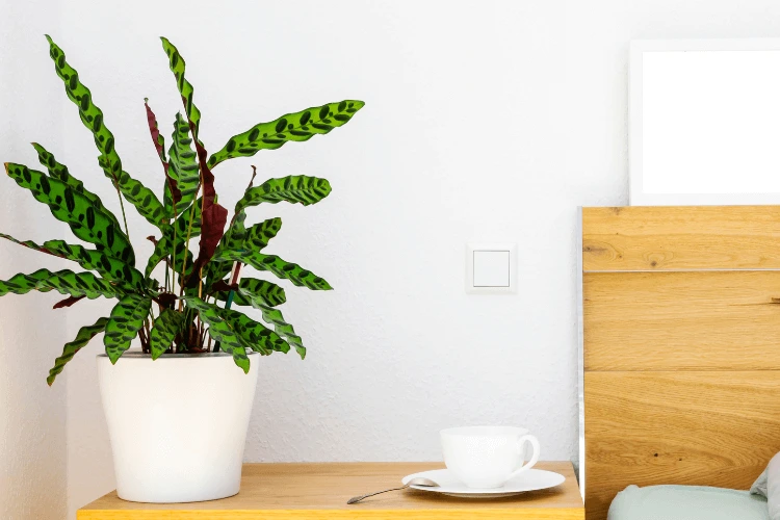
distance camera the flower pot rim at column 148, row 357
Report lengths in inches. 60.0 in
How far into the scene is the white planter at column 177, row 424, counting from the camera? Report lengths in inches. 59.5 in
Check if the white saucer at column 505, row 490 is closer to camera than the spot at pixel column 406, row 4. Yep
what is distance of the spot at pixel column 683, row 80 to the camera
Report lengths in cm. 177.7 cm
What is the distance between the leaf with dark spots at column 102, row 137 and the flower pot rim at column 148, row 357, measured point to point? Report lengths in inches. 10.4 in
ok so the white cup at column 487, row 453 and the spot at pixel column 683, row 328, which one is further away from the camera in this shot The spot at pixel column 683, row 328
